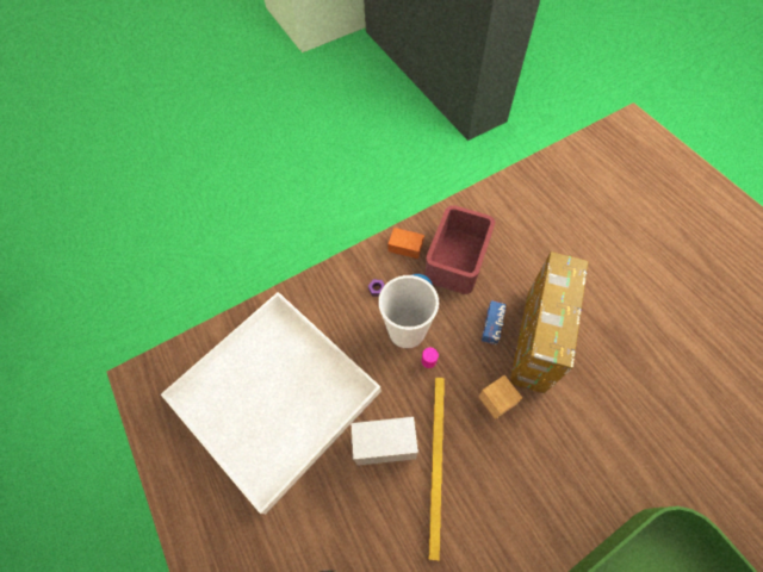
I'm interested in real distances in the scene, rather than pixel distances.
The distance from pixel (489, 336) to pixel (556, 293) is 0.132 m.
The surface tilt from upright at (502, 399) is 90 degrees.
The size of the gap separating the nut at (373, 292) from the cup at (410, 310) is 0.045 m.
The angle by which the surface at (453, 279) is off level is 89 degrees.
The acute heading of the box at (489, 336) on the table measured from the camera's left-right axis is 73 degrees.
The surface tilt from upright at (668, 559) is 90 degrees.
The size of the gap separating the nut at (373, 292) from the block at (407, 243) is 0.065 m.
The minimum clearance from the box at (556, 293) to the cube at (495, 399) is 0.012 m.
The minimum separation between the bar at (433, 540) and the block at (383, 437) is 0.023 m.
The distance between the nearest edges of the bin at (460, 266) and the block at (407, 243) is 0.021 m.
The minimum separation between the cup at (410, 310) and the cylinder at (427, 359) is 0.016 m.
